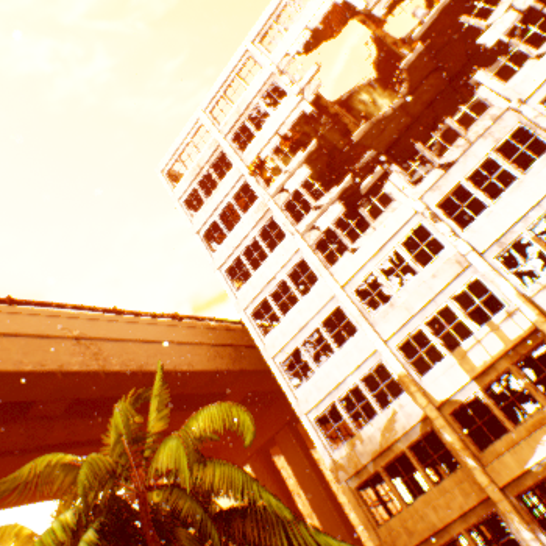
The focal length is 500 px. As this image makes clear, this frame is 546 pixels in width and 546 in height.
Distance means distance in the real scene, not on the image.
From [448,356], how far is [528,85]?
1040 cm

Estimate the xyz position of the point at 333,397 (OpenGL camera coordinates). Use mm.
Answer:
(2439, -5178, -22378)

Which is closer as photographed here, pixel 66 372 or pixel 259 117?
pixel 66 372

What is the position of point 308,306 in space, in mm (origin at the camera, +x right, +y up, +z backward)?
(1504, -1431, -23559)

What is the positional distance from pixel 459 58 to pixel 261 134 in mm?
10538

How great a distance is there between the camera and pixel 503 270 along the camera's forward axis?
61.6 ft

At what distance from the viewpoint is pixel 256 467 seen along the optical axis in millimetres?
34819

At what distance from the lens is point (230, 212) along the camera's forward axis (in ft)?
97.4

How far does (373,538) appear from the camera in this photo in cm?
2049

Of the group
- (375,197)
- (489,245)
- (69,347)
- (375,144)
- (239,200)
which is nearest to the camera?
(489,245)

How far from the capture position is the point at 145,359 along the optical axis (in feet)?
76.4

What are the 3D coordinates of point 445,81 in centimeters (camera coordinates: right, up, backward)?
(874, 991, -2579)

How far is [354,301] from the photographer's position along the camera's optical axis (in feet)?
73.0

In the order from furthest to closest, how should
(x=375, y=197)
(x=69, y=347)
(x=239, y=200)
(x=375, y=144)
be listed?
1. (x=239, y=200)
2. (x=375, y=144)
3. (x=375, y=197)
4. (x=69, y=347)

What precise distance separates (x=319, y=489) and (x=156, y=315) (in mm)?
14896

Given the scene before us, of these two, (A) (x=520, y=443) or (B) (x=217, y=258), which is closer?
(A) (x=520, y=443)

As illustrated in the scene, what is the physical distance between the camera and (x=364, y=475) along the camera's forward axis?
21.1 m

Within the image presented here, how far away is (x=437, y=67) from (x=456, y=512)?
62.6 ft

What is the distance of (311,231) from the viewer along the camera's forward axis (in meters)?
24.1

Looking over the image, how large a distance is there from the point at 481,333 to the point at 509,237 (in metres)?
3.55

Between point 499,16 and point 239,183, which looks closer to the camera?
point 499,16

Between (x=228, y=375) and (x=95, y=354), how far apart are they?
8.42 m

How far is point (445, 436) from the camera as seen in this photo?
63.0 feet
